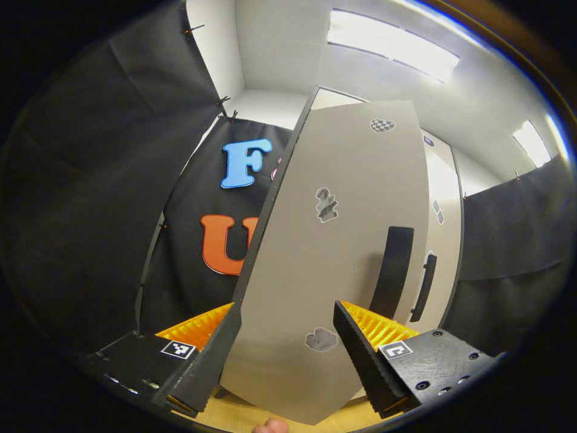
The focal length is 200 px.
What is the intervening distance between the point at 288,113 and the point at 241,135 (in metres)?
0.835

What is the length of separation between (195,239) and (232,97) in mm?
1624

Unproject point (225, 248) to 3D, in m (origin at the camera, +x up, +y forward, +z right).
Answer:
(-0.162, 0.826, -0.287)

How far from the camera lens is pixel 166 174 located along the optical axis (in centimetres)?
74.1

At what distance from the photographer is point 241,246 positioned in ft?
2.772

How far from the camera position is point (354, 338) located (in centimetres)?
9.0

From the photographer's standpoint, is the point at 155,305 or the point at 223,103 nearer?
the point at 155,305

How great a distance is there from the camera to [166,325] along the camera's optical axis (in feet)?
2.183

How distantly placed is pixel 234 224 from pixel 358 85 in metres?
1.841

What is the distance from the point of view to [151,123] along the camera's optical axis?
1.723 ft

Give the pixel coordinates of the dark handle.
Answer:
[391, 270]

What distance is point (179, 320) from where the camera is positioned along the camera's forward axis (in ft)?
2.250

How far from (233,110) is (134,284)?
1297mm

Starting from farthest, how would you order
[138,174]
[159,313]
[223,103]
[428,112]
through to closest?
[428,112], [223,103], [159,313], [138,174]

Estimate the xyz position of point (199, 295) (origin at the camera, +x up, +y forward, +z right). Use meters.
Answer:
(-0.408, 0.743, -0.406)

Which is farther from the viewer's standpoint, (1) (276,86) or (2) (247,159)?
(1) (276,86)

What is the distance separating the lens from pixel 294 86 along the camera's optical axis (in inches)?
61.96

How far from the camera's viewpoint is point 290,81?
4.938 ft
